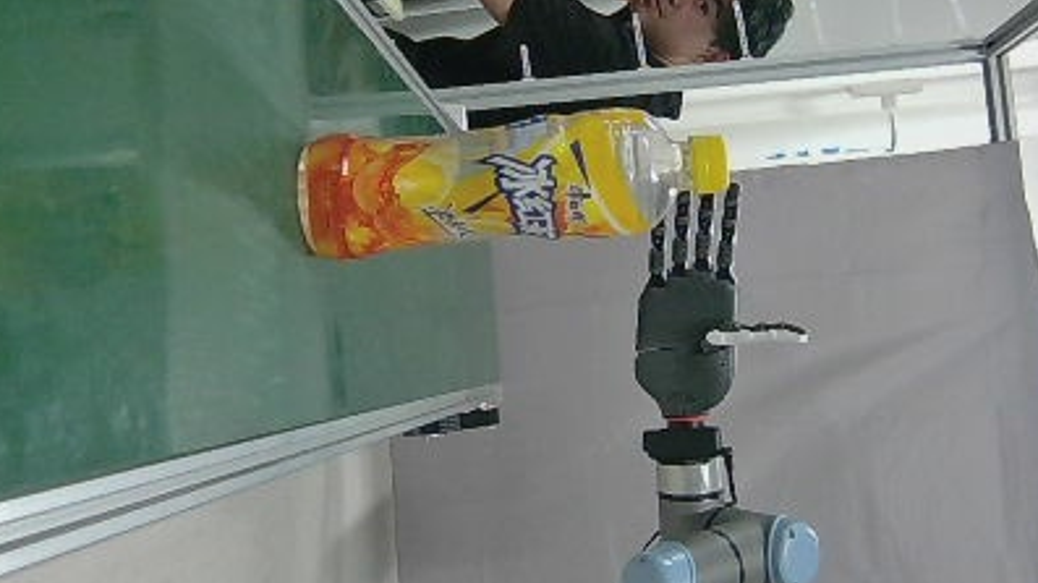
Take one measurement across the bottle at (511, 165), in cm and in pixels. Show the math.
Physical size ≈ 5.8 cm
Opposite edges: (508, 125), (517, 235)
Apparent size = √((517 - 508)² + (235 - 125)²) = 110 px
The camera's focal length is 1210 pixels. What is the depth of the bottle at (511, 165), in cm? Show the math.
Distance = focal length × physical size / apparent size = 1210 × 5.8 / 110 = 63.8 cm
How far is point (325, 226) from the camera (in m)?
0.618
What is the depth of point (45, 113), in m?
0.339
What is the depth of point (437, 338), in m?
1.011
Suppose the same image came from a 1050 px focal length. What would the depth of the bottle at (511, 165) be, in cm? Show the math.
Distance = focal length × physical size / apparent size = 1050 × 5.8 / 110 = 55.4 cm
